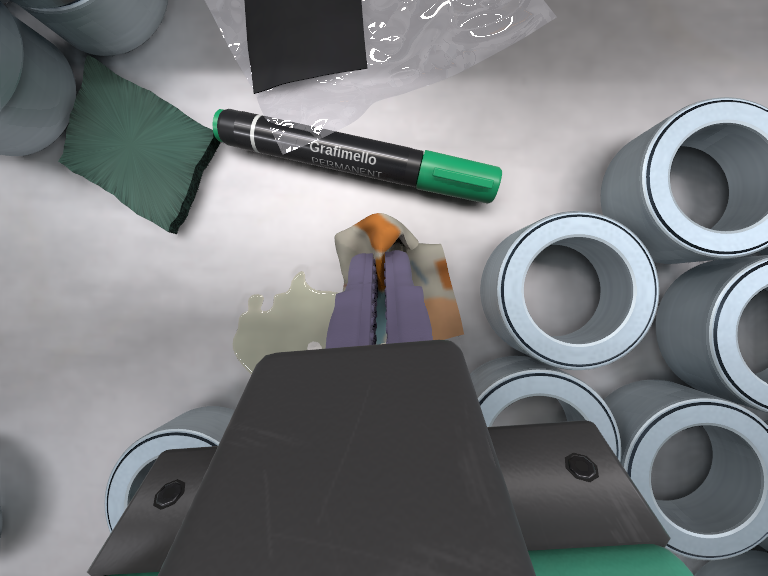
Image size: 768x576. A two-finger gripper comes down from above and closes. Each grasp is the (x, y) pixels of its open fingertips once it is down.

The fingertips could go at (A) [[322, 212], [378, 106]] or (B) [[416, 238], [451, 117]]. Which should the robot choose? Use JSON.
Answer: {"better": "A", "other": "blocked"}

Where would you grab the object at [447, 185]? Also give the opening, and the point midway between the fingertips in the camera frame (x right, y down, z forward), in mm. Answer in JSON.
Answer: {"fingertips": [[347, 198], [365, 123]], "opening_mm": 39, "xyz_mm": [-14, -65, 171]}

